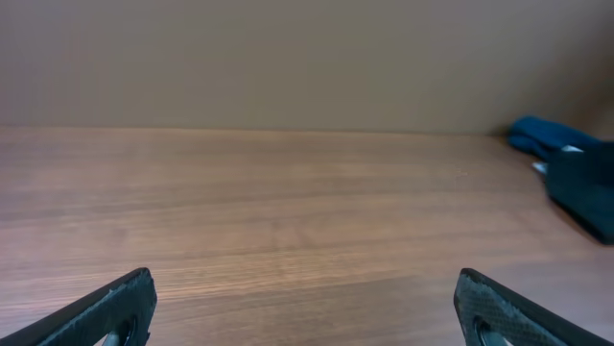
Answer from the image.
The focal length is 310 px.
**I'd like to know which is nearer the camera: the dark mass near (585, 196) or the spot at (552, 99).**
the dark mass near (585, 196)

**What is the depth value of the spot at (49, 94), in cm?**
about 50.6 cm

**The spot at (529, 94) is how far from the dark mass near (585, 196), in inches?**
about 13.1 in

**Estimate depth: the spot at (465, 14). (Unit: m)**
about 0.575 m

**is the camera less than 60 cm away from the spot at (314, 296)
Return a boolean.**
true

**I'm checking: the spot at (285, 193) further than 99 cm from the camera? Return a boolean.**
false

